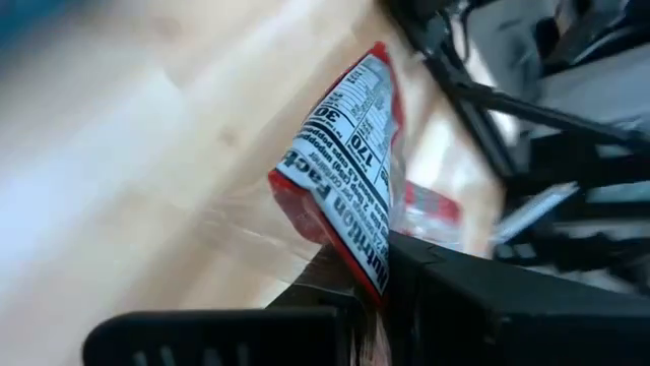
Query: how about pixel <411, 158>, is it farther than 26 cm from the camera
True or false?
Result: True.
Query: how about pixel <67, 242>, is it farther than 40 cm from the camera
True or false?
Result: False.
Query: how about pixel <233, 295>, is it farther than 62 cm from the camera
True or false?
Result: False.
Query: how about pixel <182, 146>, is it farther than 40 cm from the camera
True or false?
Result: False.
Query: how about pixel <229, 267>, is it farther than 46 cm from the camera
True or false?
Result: False.
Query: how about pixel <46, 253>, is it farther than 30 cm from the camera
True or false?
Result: False.
